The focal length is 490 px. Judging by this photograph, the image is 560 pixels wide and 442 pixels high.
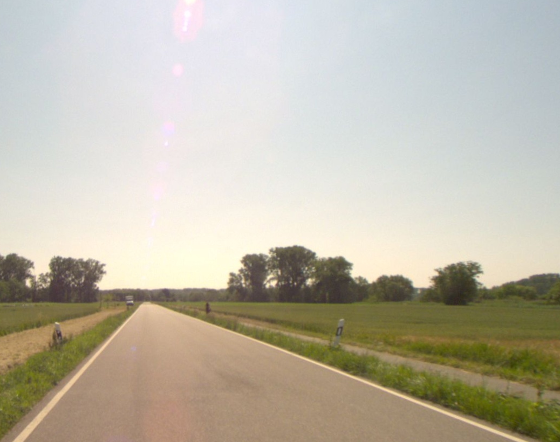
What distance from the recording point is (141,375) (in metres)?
9.86

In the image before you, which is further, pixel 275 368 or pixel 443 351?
pixel 443 351

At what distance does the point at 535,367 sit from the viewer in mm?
13435

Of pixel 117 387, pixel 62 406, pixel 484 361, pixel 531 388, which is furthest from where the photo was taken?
pixel 484 361

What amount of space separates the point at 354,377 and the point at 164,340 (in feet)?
31.1

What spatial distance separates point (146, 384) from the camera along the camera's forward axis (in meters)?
8.77

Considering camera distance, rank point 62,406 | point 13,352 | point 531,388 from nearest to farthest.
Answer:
point 62,406 → point 531,388 → point 13,352

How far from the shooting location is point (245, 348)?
1606 centimetres

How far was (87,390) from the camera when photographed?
316 inches

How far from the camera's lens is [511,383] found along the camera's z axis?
41.1 feet

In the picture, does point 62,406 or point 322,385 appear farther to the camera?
point 322,385

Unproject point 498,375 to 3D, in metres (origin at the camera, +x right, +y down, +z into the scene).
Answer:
(4.89, 3.74, 13.07)

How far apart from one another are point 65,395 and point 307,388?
4414mm

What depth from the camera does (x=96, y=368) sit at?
35.1 feet

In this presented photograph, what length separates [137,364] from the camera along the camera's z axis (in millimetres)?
11344

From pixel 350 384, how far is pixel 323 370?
1.88 metres

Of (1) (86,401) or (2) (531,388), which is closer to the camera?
(1) (86,401)

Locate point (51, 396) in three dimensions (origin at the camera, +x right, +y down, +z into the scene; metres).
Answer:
(-3.86, 2.93, 7.42)

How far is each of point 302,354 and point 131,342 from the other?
6.86 metres

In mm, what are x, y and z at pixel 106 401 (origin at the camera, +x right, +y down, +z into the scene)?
(-2748, 2844, 7163)

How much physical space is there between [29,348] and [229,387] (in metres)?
12.7

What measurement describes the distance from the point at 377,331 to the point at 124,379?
18.0 m

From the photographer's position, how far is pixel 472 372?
13.8 meters
